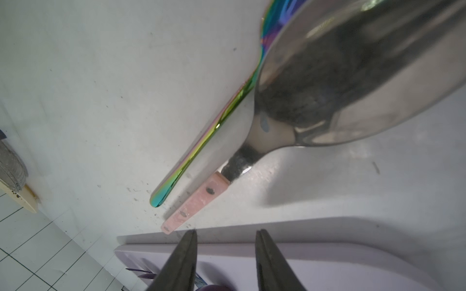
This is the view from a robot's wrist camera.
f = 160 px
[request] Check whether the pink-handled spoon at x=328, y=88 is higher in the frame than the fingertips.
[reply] yes
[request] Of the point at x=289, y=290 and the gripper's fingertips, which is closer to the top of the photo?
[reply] the gripper's fingertips
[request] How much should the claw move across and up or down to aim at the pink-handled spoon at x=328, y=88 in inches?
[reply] right 1.4 and up 3.1
